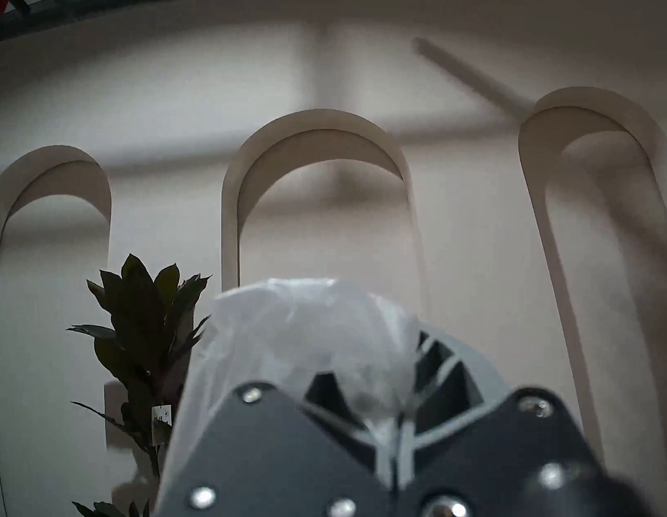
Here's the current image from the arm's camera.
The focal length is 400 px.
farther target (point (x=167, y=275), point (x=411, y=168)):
point (x=411, y=168)
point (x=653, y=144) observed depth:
1.6 meters
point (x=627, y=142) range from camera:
1.7 meters
